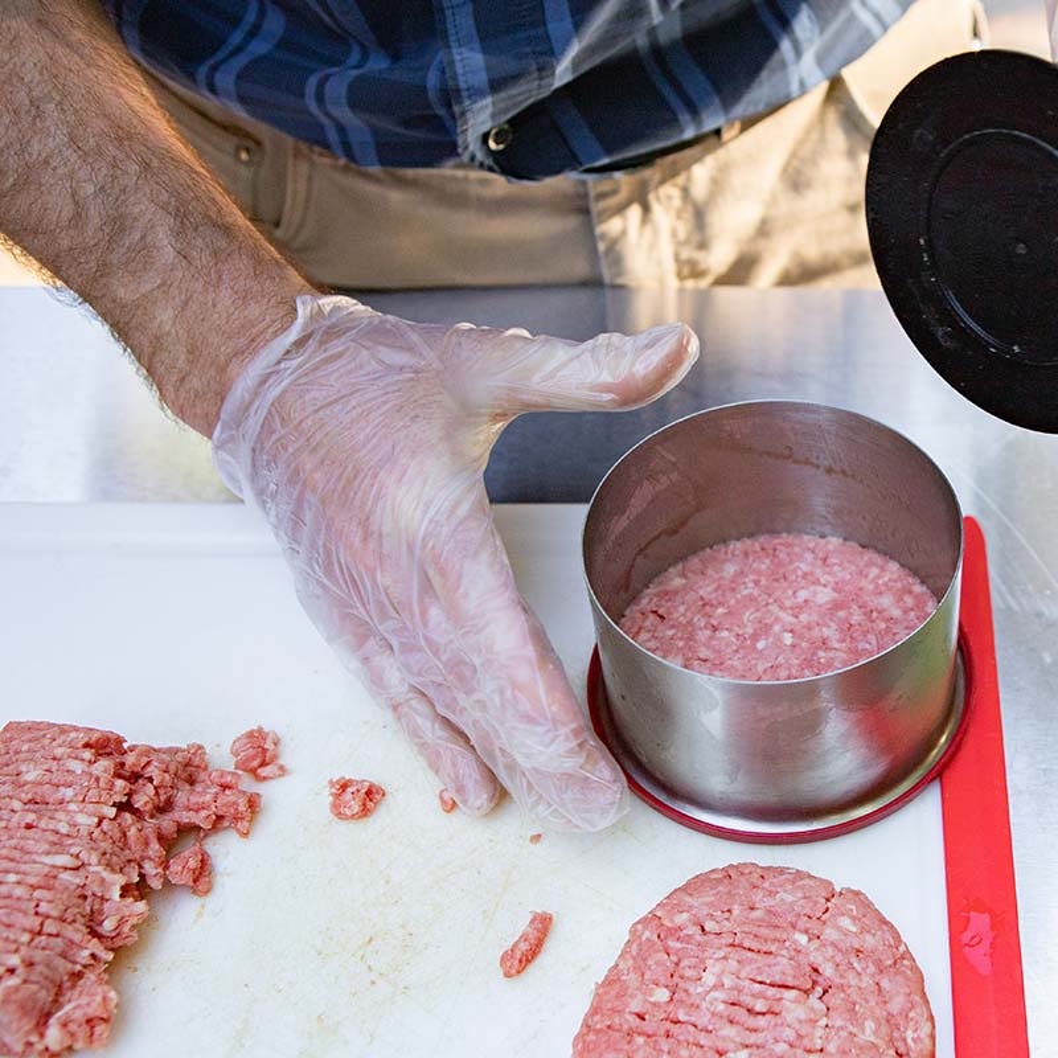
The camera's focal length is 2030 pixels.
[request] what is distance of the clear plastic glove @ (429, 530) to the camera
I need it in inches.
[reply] 25.1 in
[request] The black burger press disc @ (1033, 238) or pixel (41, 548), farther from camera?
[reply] Pixel (41, 548)
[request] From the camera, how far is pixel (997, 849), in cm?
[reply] 64.4 cm
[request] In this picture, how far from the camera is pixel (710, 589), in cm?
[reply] 70.8 cm
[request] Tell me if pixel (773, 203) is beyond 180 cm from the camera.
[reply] No
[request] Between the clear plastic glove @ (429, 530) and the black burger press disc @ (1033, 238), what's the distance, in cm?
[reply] 21.0 cm
